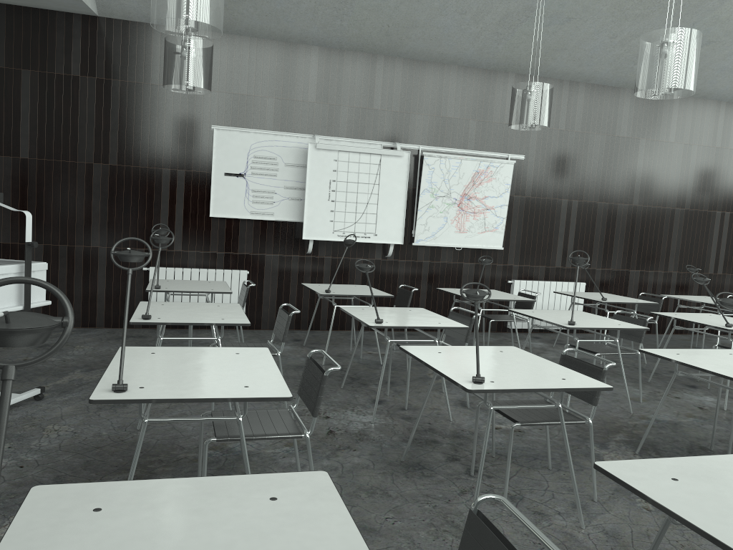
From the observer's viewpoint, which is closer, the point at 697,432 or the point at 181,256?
the point at 697,432

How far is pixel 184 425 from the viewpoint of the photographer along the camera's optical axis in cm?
391

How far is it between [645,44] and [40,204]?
578 cm

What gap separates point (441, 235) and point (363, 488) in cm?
490

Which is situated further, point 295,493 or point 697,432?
point 697,432

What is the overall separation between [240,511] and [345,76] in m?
6.54

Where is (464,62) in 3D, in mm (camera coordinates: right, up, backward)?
(1174, 2549, -7625)

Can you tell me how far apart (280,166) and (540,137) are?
332 centimetres

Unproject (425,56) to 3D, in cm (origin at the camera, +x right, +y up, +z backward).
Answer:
(70, 257, -747)

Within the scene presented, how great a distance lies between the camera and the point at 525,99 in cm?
556

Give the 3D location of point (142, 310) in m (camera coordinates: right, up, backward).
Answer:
(-1.46, -0.23, -4.13)

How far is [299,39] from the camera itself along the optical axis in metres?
7.09

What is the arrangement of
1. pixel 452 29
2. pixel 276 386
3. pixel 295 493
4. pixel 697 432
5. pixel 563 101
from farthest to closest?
pixel 563 101, pixel 452 29, pixel 697 432, pixel 276 386, pixel 295 493

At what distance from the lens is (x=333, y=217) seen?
718 cm

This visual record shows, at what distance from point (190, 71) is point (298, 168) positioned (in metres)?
2.53

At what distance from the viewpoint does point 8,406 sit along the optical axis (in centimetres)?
87

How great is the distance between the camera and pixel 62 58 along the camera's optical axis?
6.52 metres

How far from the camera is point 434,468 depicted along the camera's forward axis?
348 centimetres

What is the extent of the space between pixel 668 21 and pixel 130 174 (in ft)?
19.8

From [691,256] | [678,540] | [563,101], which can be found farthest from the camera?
[691,256]

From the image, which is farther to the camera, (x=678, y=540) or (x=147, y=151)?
(x=147, y=151)

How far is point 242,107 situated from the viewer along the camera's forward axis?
703cm

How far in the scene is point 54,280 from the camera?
6673 millimetres
